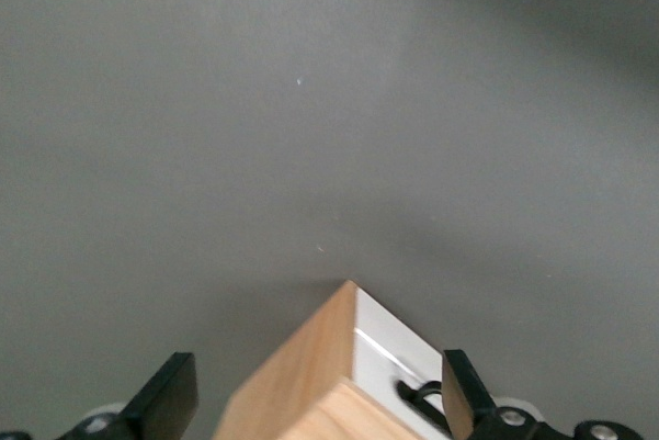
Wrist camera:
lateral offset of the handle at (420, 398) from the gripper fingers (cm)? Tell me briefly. From here, 8.0 centimetres to the right.
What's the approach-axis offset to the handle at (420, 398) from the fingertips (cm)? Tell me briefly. Around 23.6 centimetres forward.
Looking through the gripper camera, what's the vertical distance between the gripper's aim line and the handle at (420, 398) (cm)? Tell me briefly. Should be 13.4 centimetres down.
